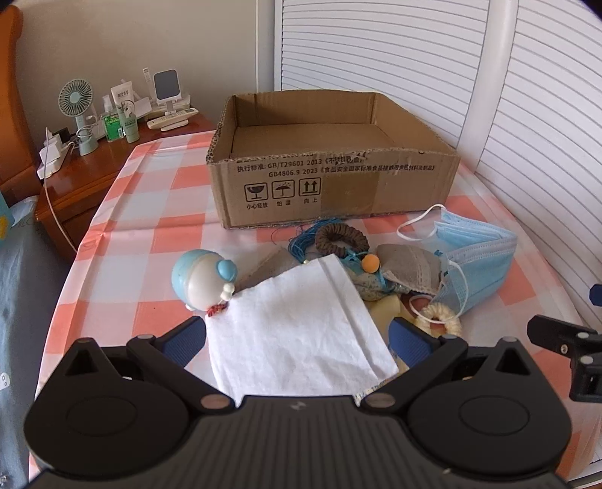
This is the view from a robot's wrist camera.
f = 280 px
What depth does the camera see pixel (351, 373) at?
1: 3 centimeters
2: 16 centimeters
3: 7 centimeters
4: 33 centimeters
Answer: 2
What depth does the camera see pixel (367, 325) at?
1: 25 centimeters
2: 12 centimeters
3: 8 centimeters
4: 17 centimeters
Answer: 4
What depth does the camera see pixel (339, 319) at?
1: 17 centimeters
2: 9 centimeters
Answer: 1
What depth does the camera see pixel (278, 146) at?
1: 67 centimeters
2: 38 centimeters
Answer: 2
